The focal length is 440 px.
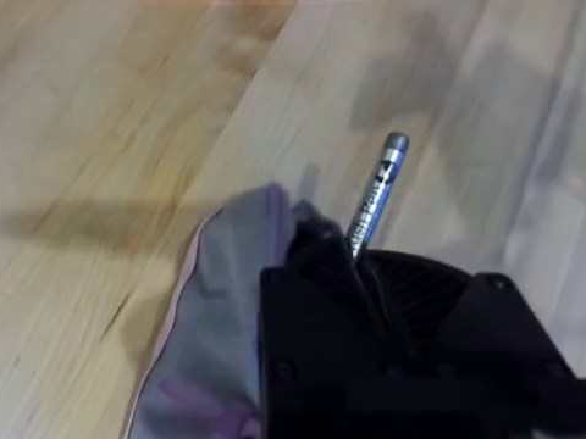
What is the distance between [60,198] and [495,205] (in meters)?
0.31

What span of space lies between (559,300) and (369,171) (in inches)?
7.06

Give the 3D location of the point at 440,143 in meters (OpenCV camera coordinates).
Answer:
(0.111, -0.058, 0.353)

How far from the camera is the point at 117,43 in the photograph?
0.29 m

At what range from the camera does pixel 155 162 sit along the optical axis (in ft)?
0.92

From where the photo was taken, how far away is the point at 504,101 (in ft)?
1.25

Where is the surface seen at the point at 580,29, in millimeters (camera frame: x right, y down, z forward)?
(256, -170, 425)

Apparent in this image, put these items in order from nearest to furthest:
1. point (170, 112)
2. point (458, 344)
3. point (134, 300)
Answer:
point (458, 344)
point (134, 300)
point (170, 112)

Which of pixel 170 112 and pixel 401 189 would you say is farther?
pixel 401 189

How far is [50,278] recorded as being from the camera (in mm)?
247

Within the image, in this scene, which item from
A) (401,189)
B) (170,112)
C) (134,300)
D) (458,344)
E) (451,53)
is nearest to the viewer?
(458,344)

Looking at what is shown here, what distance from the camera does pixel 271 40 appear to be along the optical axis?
0.33 m

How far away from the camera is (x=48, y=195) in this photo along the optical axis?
25.5cm

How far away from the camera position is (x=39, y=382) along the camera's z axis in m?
0.24

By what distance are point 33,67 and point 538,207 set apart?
0.38 metres

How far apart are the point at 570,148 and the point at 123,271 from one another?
368 mm

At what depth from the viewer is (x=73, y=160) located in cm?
26.3

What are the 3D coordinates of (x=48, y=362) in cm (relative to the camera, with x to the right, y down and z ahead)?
(-13.8, 8.1, 23.9)

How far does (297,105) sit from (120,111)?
0.12m

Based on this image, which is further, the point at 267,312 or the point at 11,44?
the point at 11,44

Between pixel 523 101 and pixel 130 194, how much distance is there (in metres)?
0.32

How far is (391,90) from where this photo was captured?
34.8 cm

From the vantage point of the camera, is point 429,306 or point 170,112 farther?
point 170,112
